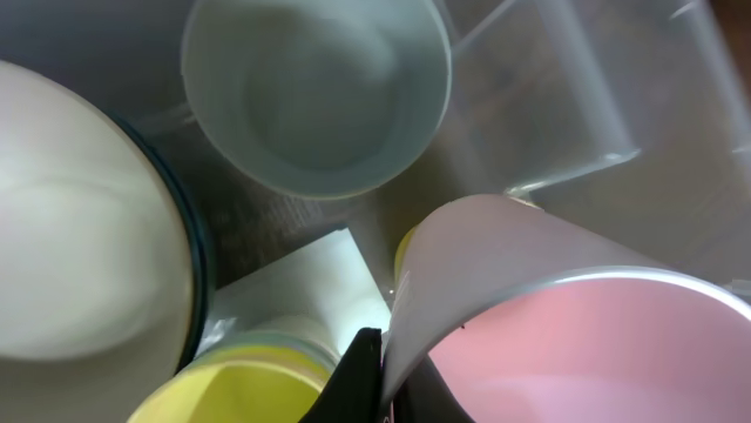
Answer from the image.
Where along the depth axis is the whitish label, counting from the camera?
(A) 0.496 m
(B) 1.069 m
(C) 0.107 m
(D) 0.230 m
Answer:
(D) 0.230 m
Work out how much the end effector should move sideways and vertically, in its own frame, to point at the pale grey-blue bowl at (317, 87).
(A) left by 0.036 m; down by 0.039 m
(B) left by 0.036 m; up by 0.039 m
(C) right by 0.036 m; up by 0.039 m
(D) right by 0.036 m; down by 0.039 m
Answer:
(B) left by 0.036 m; up by 0.039 m
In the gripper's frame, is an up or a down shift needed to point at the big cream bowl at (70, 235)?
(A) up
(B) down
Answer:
(B) down
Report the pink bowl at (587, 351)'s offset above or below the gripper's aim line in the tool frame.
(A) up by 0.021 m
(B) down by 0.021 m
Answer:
(B) down by 0.021 m
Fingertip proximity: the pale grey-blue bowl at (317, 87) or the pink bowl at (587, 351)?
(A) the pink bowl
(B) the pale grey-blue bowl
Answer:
(A) the pink bowl
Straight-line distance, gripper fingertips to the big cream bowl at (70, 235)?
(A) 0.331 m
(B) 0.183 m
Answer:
(B) 0.183 m
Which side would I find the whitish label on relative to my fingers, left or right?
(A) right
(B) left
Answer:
(B) left
